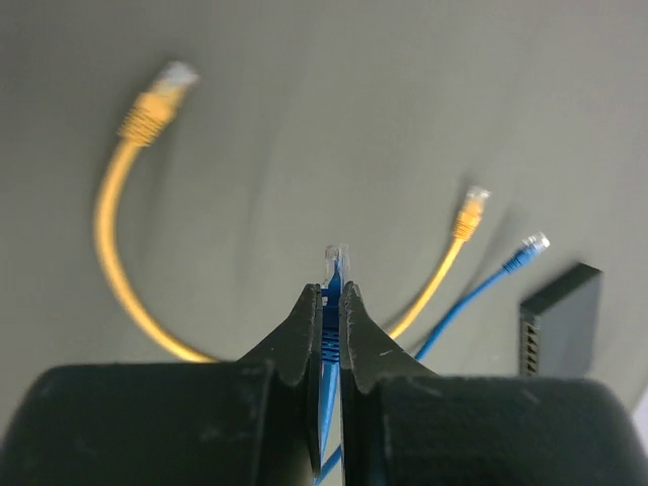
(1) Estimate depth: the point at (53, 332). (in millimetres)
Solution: 209 millimetres
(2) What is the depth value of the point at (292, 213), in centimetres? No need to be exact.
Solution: 25 centimetres
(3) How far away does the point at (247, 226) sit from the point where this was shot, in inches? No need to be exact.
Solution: 9 inches
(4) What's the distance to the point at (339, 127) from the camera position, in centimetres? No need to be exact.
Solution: 24 centimetres
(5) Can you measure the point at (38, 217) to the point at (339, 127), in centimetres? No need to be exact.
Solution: 17 centimetres
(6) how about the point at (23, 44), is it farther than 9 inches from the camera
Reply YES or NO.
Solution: NO
